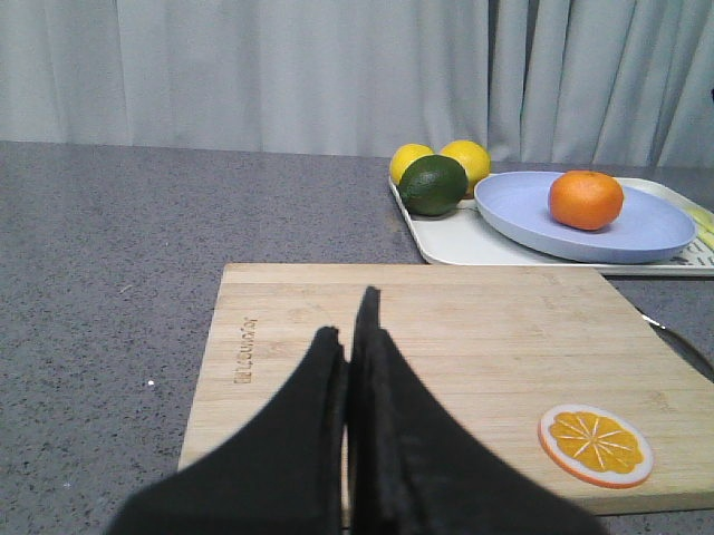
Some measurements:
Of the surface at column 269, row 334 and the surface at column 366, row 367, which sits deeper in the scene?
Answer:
surface at column 269, row 334
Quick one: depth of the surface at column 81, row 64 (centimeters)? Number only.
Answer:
73.3
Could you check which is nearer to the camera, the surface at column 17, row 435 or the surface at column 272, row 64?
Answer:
surface at column 17, row 435
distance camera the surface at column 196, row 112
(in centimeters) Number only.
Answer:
78.2
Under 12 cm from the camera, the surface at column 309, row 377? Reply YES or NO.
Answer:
YES
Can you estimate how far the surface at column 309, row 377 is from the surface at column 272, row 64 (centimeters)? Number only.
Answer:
72.7
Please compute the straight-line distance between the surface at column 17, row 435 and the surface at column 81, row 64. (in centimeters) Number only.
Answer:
57.9
